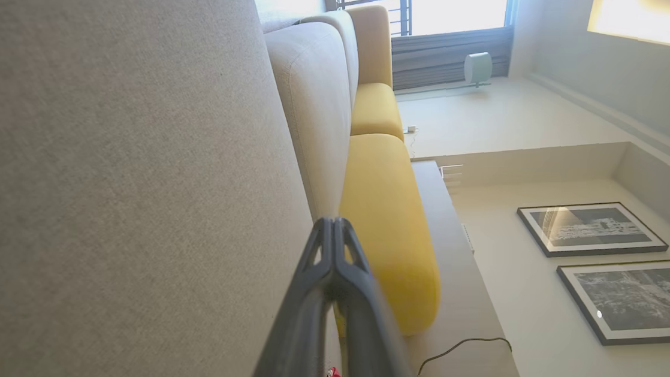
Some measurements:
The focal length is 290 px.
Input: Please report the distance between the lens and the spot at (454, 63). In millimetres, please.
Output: 3569
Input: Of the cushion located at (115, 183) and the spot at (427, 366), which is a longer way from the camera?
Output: spot at (427, 366)
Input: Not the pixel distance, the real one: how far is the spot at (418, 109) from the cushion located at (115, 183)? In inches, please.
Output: 121.8
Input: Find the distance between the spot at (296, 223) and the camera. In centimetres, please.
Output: 40.9
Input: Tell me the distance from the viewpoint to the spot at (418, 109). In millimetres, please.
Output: 2981
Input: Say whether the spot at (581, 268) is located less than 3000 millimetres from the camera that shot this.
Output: yes
